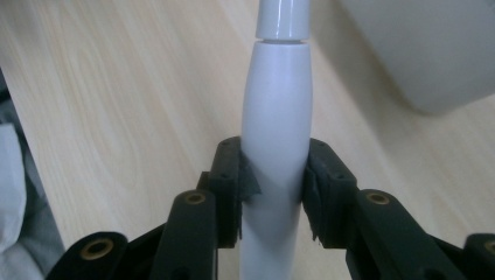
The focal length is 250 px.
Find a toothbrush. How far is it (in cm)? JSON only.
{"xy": [279, 88], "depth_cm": 7.9}
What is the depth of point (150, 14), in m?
0.219
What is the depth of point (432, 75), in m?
0.155
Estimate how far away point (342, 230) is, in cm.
7.5
